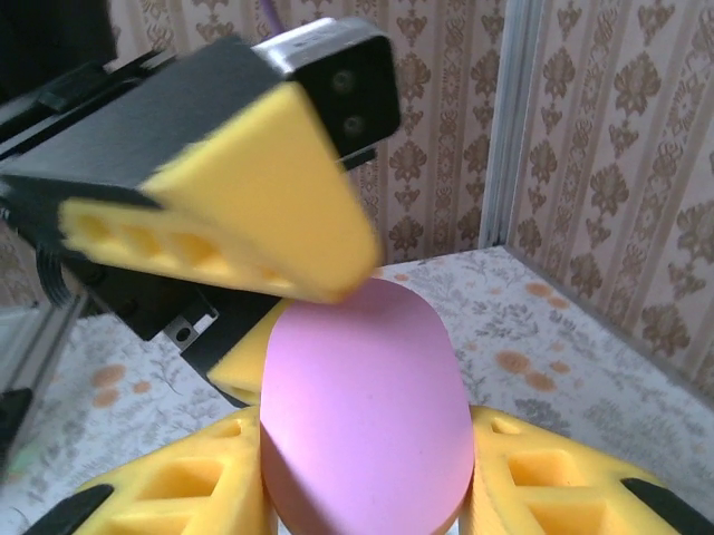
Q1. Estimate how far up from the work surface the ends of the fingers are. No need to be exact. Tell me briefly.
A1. The drop is 0.30m.

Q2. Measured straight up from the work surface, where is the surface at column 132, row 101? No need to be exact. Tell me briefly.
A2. It's 0.36m up.

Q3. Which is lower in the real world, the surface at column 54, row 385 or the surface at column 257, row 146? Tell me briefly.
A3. The surface at column 54, row 385 is lower.

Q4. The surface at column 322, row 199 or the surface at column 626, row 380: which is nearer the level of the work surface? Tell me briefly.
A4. The surface at column 626, row 380 is lower.

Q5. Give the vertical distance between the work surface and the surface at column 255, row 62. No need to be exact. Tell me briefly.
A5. Its height is 0.37m.

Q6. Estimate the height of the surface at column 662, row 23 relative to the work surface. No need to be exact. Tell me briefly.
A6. Its height is 0.36m.

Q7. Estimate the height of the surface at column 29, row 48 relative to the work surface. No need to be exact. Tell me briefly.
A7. It's 0.37m up.

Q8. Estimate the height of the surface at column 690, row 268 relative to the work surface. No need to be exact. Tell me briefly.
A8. Its height is 0.11m.

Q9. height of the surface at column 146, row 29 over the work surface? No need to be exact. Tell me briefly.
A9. Its height is 0.37m.

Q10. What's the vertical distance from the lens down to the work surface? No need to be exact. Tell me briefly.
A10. The camera is at 0.37m.

